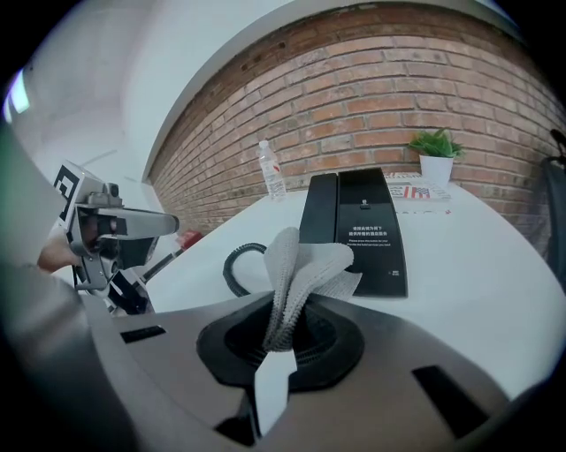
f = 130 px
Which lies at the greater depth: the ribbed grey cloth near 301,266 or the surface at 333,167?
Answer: the surface at 333,167
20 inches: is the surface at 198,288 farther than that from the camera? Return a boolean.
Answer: false
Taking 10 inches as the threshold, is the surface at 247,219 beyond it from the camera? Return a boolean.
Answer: true
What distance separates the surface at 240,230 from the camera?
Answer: 14.4 inches
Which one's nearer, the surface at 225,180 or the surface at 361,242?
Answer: the surface at 361,242
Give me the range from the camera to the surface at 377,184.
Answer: 6.4 inches
